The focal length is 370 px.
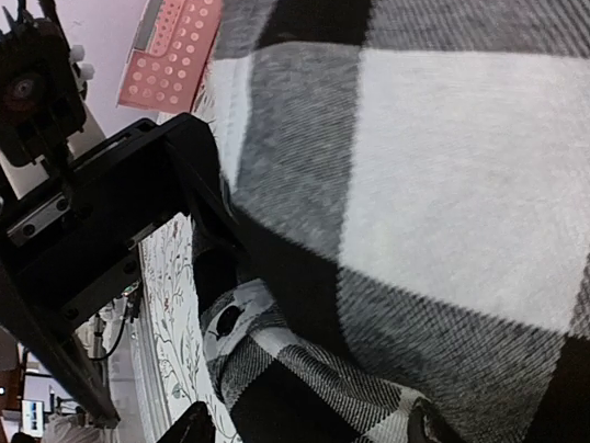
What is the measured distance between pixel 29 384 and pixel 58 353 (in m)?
4.35

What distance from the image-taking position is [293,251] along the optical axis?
82 millimetres

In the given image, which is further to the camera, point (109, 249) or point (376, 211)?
point (109, 249)

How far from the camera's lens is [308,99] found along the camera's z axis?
0.07m

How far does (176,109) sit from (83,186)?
0.906 feet

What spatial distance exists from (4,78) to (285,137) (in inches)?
3.59

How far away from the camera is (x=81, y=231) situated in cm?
15.3

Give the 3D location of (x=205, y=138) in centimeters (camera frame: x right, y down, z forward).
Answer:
(-3.9, -3.6, 15.6)

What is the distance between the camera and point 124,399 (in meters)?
0.60

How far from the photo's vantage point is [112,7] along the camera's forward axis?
1.754 feet

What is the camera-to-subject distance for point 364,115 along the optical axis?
6.6cm

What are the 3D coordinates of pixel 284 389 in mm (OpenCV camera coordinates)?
(-4, 54, 113)

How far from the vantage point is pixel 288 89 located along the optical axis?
78 mm

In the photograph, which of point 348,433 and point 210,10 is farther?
point 210,10

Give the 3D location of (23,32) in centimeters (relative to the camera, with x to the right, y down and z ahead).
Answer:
(-8.0, -5.6, 8.0)

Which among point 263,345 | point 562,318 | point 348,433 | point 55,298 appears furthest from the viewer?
point 55,298

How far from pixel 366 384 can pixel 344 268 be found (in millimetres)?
47

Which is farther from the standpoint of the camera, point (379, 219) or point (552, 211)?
point (379, 219)

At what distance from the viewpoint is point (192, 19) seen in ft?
1.16

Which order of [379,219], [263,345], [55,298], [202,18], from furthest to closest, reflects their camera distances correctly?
[202,18] > [55,298] > [263,345] > [379,219]

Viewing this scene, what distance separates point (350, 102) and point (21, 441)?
10.798ft

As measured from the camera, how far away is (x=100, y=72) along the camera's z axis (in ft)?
1.93

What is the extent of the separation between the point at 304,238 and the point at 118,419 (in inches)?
4.08
